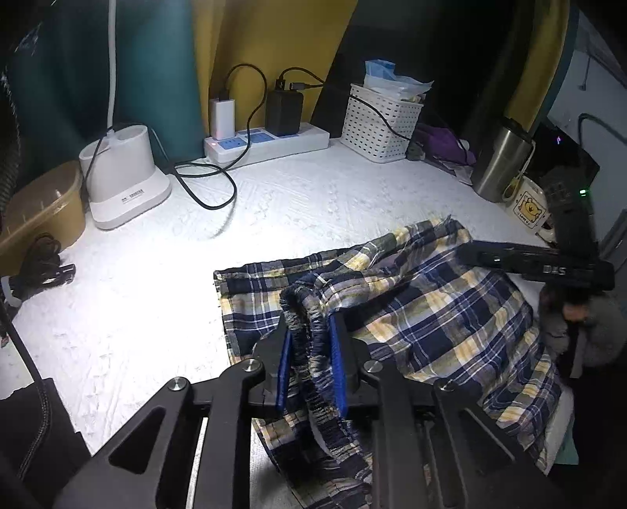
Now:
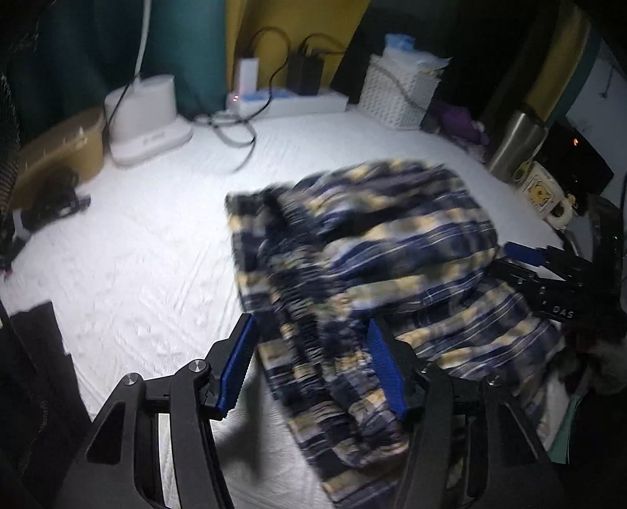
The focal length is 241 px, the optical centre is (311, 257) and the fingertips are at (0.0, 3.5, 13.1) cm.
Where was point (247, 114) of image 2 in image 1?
[226, 163]
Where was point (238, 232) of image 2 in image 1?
[229, 313]
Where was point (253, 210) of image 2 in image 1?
[243, 289]
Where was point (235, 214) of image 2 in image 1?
[225, 294]
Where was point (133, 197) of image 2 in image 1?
[117, 265]
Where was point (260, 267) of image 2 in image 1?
[253, 351]
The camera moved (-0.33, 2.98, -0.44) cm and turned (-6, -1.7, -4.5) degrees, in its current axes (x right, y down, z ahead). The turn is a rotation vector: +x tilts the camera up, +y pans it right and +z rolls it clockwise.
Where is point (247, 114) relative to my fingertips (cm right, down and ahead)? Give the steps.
Same point in image 1: (226, 163)
Lens distortion: too large to triangulate
Depth ≈ 25.7 cm
Right of the camera ≈ -8.0 cm
Down from the camera ≈ -17.9 cm
Offset = (right, down, depth) − fingertips = (-8.0, -17.9, 25.7) − (0.0, 3.5, 13.1) = (-8.0, -21.4, 12.6) cm
Would the fingertips close on that exact spot? no
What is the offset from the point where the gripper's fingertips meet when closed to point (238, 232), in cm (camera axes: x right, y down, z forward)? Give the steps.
Same point in image 1: (229, 313)
Lens distortion: too large to triangulate
Depth ≈ 14.6 cm
Right of the camera = (x − centre x) × depth ÷ focal length = (238 − 311) × 14.6 ÷ 241 = -4.4 cm
Down from the camera = (y − centre y) × depth ÷ focal length = (232 − 257) × 14.6 ÷ 241 = -1.5 cm
Offset = (right, down, depth) − fingertips = (-4.4, -1.5, 14.6) − (0.0, 3.5, 13.1) = (-4.4, -5.0, 1.5) cm
Would the fingertips close on that exact spot? no
